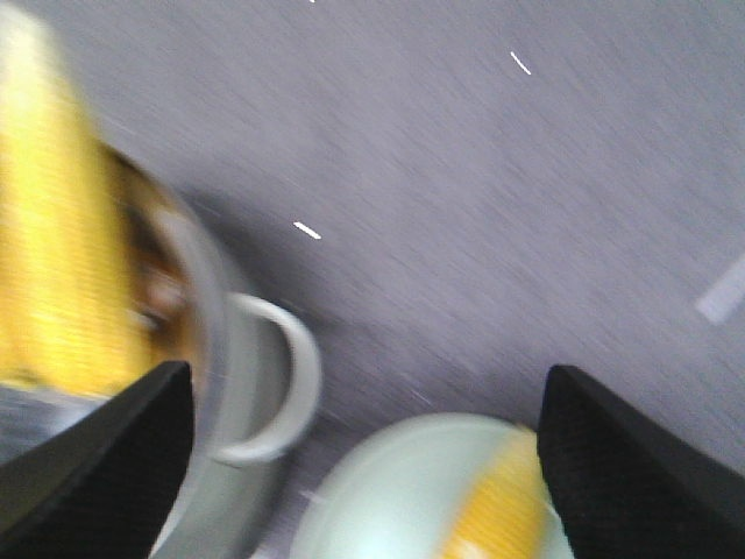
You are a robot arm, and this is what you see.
If a tool sits on the left side of the corn in the camera's view and pushes it sideways, will the corn move away from the gripper?

Yes.

To get the corn out of the picture by the shortest sideways route, do I slide it right or left?

Right.

